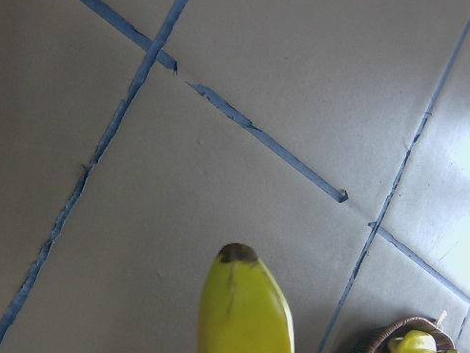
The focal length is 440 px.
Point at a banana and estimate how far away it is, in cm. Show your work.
Position in the image: (245, 323)
Edge pixels: (198, 328), (292, 330)
Apparent size = sqrt((292 - 198)^2 + (330 - 328)^2) = 94 px
Real size: about 3.0 cm
Depth = focal length * real size / apparent size = 440 * 3.0 / 94 = 14.0 cm
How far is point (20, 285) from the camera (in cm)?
33.3
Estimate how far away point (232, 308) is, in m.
0.138
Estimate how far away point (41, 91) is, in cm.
31.4
